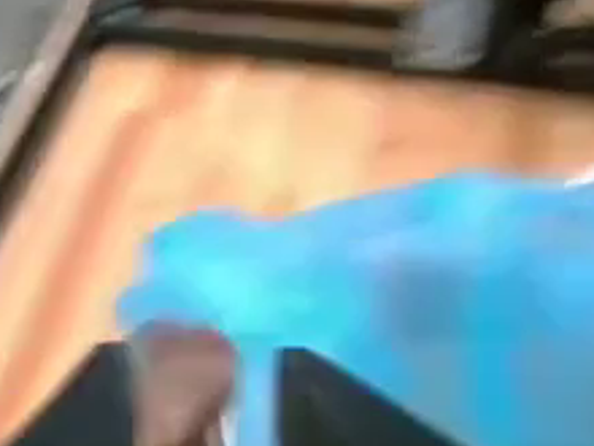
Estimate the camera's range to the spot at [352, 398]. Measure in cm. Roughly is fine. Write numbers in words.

Nine centimetres

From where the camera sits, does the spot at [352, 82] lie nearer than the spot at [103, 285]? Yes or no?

No

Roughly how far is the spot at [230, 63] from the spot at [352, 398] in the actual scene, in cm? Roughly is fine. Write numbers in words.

Seventy-two centimetres

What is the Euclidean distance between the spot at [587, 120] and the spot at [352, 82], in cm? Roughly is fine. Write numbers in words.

Nineteen centimetres

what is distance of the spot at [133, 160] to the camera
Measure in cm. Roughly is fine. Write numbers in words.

Seventy-one centimetres

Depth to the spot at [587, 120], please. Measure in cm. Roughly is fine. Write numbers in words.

Seventy-four centimetres

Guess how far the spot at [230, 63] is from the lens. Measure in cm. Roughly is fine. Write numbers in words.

Seventy-nine centimetres

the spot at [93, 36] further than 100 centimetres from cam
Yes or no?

No

